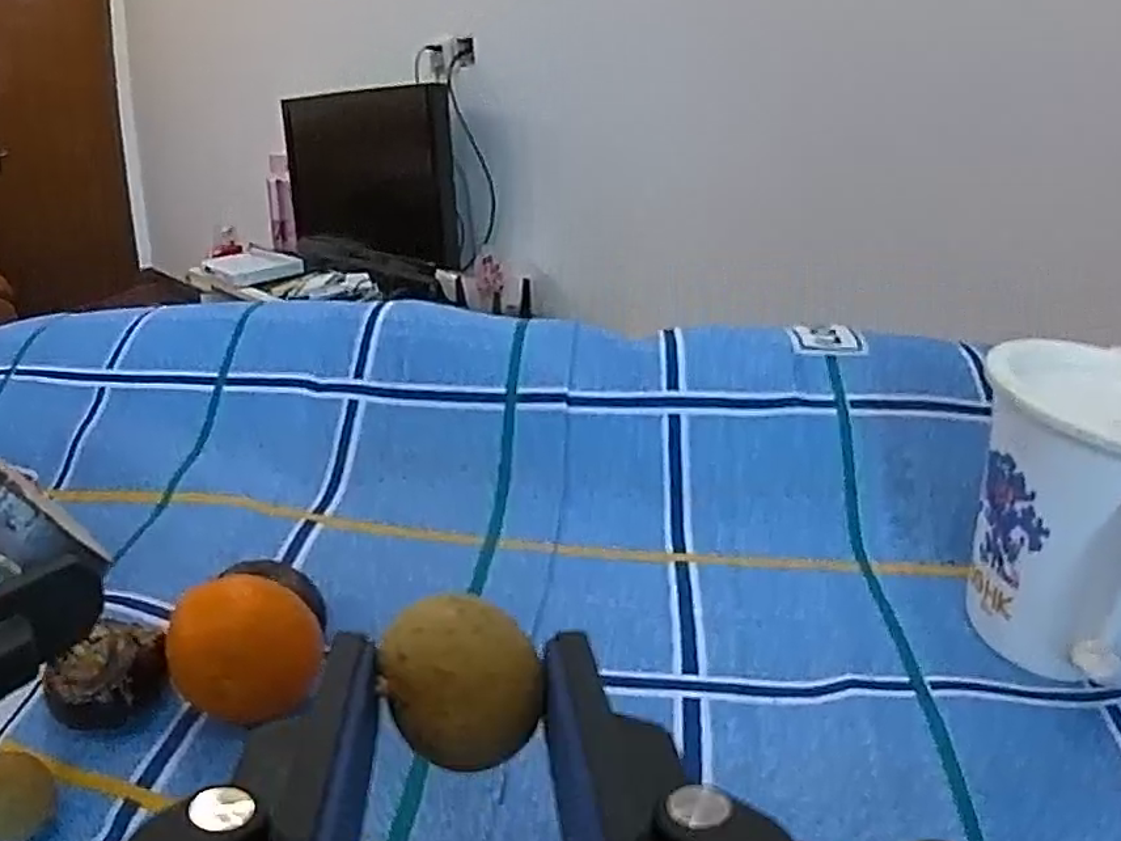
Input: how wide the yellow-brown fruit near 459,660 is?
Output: 2.2 centimetres
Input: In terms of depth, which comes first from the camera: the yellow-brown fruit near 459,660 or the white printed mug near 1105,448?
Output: the yellow-brown fruit
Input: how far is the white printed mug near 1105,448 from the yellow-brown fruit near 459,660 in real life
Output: 20.2 centimetres
